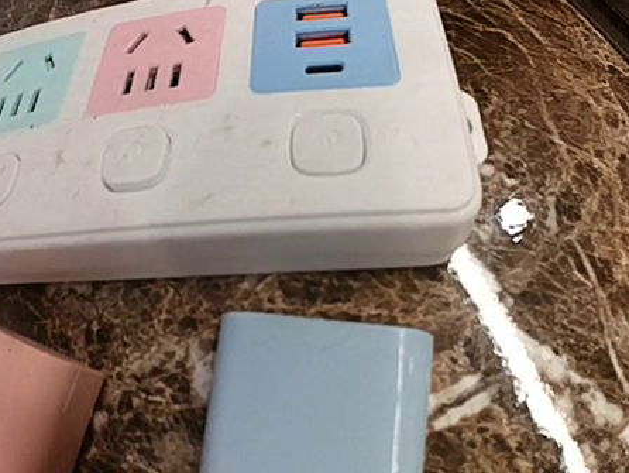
Question: Of the spot at pixel x=581, y=91 and the spot at pixel x=88, y=253, which has the smaller depth?
a: the spot at pixel x=581, y=91
b: the spot at pixel x=88, y=253
Answer: b

Question: Depth estimate for the spot at pixel x=358, y=28, please.
a: 5.7 cm
b: 11.0 cm
Answer: b

Question: Pick the farther one: the spot at pixel x=429, y=16 or the spot at pixel x=288, y=421.
a: the spot at pixel x=429, y=16
b: the spot at pixel x=288, y=421
Answer: a

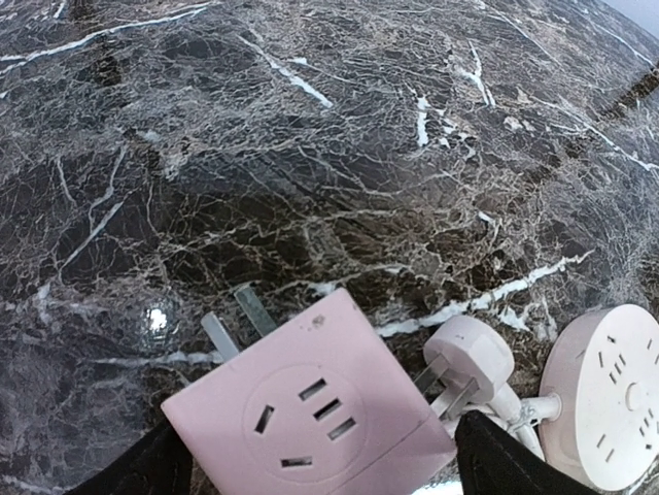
Question: Of the spot at pixel x=97, y=130 and the spot at pixel x=456, y=123, which has the smaller depth?
a: the spot at pixel x=97, y=130
b: the spot at pixel x=456, y=123
Answer: a

Question: Depth estimate for the spot at pixel x=113, y=44, please.
a: 27.4 cm
b: 18.8 cm
Answer: b

Question: Pick the farther one: the spot at pixel x=413, y=136 or the spot at pixel x=416, y=310.
a: the spot at pixel x=413, y=136
b: the spot at pixel x=416, y=310
Answer: a

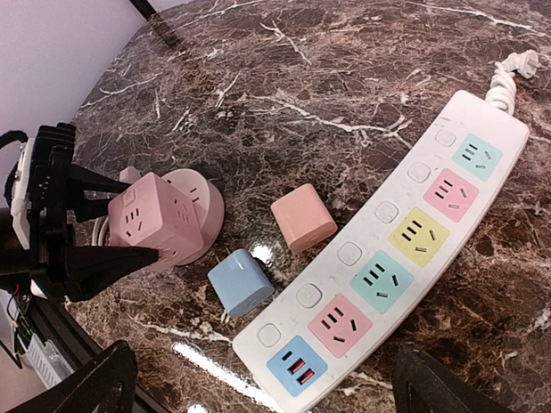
Question: Of the spot at pixel x=194, y=218 and the spot at pixel x=445, y=346, which has the smaller depth?
a: the spot at pixel x=194, y=218
b: the spot at pixel x=445, y=346
Answer: b

Question: Depth estimate for the spot at pixel x=45, y=53, please.
a: 37.8 cm
b: 107.0 cm
c: 53.4 cm
d: 75.6 cm
Answer: c

Question: Pick the farther one: the spot at pixel x=166, y=114 or the spot at pixel x=216, y=209.
a: the spot at pixel x=216, y=209
b: the spot at pixel x=166, y=114
Answer: b

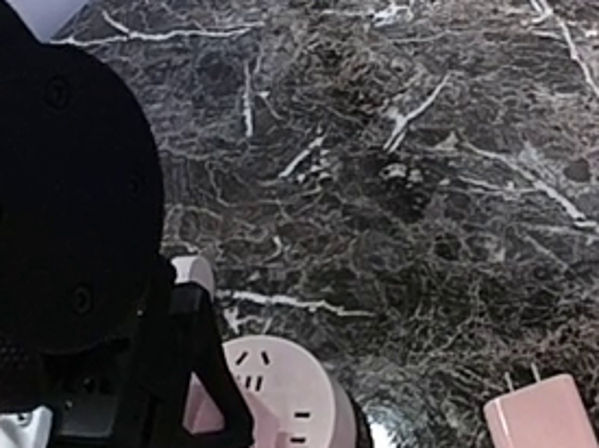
Question: Of the spot at pixel x=201, y=318 and the spot at pixel x=144, y=203, which has the smaller depth?
a: the spot at pixel x=201, y=318
b: the spot at pixel x=144, y=203
Answer: b

Question: Depth estimate for the spot at pixel x=578, y=412, please.
a: 7.8 cm
b: 4.1 cm
c: 29.1 cm
d: 15.1 cm
Answer: c

Question: Pick the farther one: the spot at pixel x=94, y=262 or the spot at pixel x=319, y=22.
a: the spot at pixel x=94, y=262
b: the spot at pixel x=319, y=22
Answer: b

